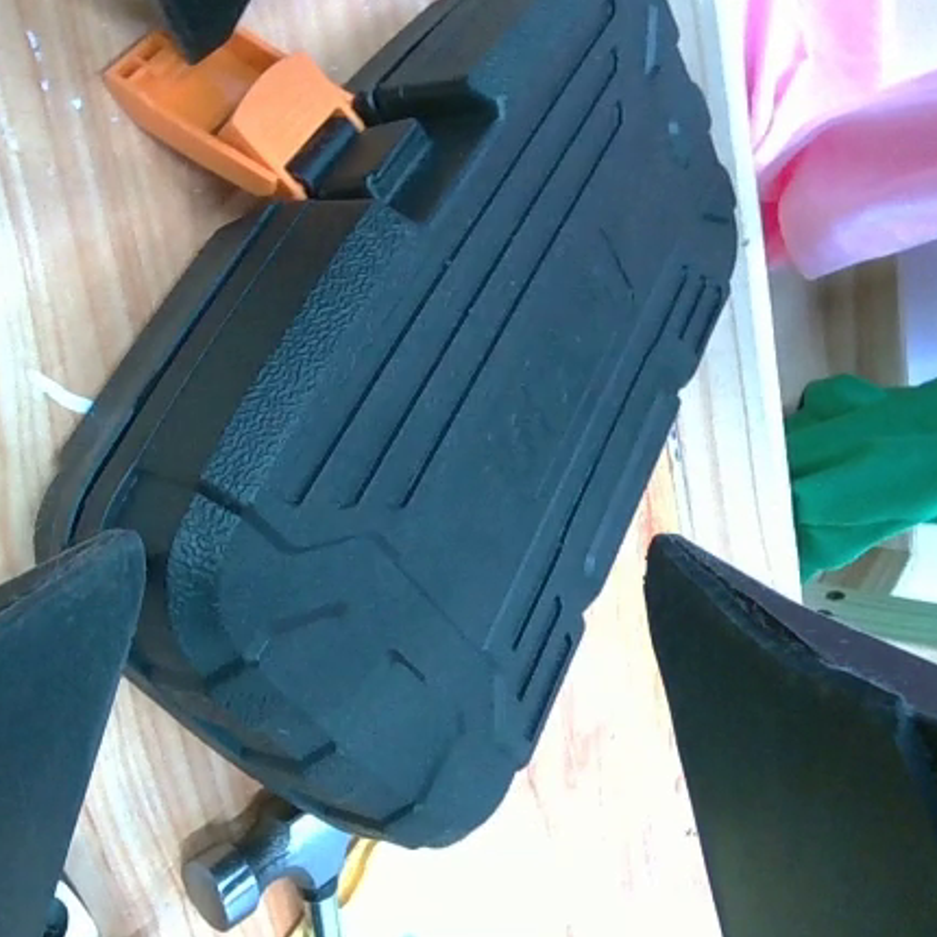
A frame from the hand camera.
With the camera turning leftward, would whatever is at the centre of the current view leave the shot later or earlier than the small metal-headed hammer at (290,842)? earlier
A graduated filter darkens the photo progressively toward its bottom edge. Which of the small orange latch at (242,110) or the small metal-headed hammer at (290,842) gets darkened more? the small metal-headed hammer
